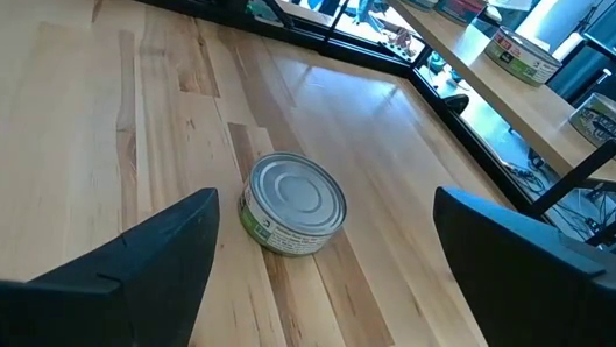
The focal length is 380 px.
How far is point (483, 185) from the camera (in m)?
0.530
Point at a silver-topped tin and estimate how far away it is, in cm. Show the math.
Location: (291, 204)
Edge pixels: (245, 187), (342, 224)
Apparent span = √((342 − 245)² + (224 − 187)²) = 104 px
Actual span ≈ 8.1 cm
Distance = focal length × actual span ÷ apparent span = 380 × 8.1 ÷ 104 = 29.6 cm
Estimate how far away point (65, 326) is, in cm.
4.6
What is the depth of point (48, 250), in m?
0.220
